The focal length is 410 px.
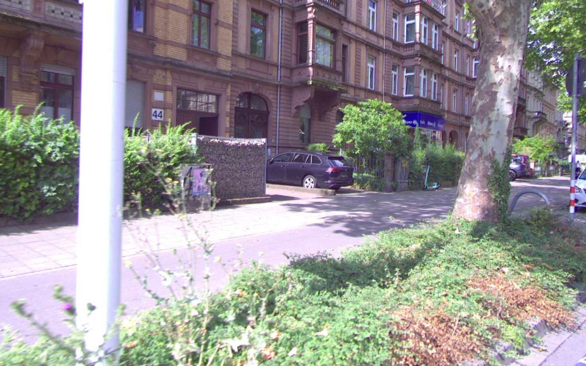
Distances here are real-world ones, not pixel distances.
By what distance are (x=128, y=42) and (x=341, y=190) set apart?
14142 millimetres

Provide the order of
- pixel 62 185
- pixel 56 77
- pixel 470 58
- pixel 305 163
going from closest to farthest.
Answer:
1. pixel 62 185
2. pixel 56 77
3. pixel 305 163
4. pixel 470 58

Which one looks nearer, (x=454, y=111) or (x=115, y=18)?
(x=115, y=18)

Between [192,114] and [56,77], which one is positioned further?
[192,114]

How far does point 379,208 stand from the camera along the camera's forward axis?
11.2m

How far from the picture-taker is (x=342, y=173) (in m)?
15.0

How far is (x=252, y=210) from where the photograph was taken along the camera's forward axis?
983 cm

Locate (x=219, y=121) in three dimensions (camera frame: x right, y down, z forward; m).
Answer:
(-3.20, -2.58, 17.50)

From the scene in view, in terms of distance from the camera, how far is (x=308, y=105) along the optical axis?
2216 centimetres

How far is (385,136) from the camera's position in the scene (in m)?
18.0

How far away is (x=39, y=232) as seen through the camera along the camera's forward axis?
637cm

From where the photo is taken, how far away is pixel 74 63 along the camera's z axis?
487 inches

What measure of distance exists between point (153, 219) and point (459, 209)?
550 cm

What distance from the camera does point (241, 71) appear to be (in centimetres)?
1803

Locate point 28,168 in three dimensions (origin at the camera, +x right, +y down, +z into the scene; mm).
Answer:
(-4469, -231, 6644)

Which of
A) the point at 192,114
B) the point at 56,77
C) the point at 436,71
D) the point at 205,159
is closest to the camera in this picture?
the point at 205,159

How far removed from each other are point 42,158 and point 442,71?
31300mm

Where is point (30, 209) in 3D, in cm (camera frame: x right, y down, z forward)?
(-451, 44, 679)

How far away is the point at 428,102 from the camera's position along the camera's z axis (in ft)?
101

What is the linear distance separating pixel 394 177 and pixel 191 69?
906cm

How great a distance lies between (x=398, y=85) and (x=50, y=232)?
27.4 metres

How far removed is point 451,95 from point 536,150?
1016 centimetres

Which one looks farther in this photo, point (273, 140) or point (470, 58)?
point (470, 58)
